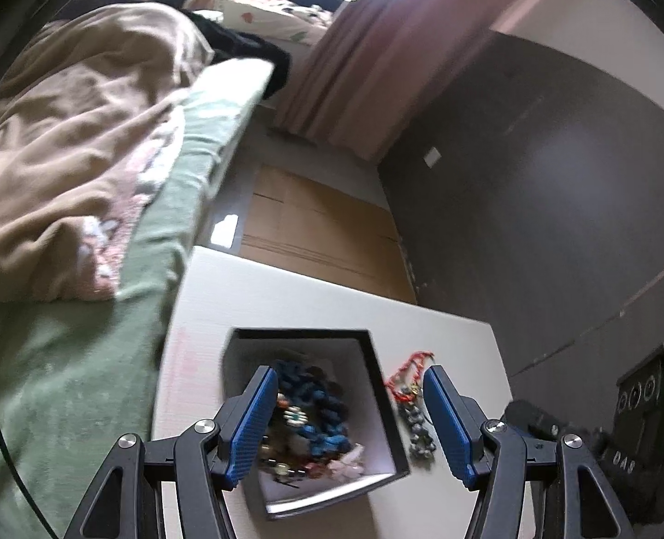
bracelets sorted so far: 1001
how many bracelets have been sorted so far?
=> 1001 bracelets
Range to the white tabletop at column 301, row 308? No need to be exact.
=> 267 mm
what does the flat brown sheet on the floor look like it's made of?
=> cardboard
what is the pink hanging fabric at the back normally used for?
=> it's normally used to cover a window or close off a space.
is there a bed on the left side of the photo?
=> yes, there's a bed on the left.
